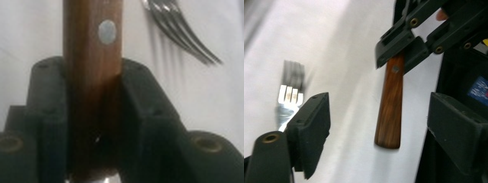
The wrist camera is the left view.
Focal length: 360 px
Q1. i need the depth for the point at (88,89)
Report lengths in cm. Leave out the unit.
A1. 7.6

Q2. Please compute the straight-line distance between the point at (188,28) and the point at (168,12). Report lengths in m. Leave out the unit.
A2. 0.015

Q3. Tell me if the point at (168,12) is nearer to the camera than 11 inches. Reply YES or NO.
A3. YES

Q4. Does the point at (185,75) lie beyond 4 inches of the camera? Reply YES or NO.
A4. YES

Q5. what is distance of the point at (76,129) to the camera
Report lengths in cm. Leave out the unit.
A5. 7.8

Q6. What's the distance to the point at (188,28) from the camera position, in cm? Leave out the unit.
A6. 20.1

